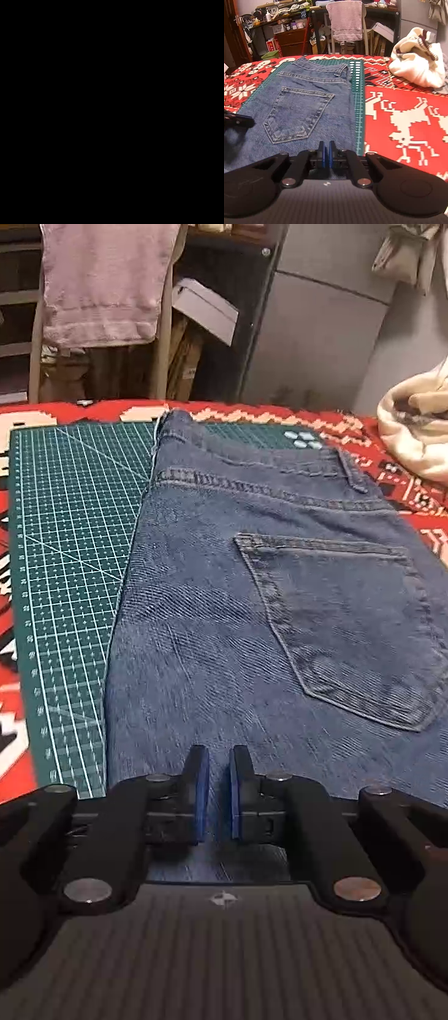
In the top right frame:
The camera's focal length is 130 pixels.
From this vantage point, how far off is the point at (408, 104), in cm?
Its depth is about 23.7 centimetres.

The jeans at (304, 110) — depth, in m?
It's about 0.214 metres away.

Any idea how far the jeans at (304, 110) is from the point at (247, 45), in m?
I'd say 2.008 metres.

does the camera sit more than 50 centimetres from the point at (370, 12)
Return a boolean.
true

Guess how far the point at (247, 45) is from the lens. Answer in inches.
Close to 55.0 inches.

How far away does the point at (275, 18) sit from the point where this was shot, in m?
Roughly 1.244 metres from the viewpoint.

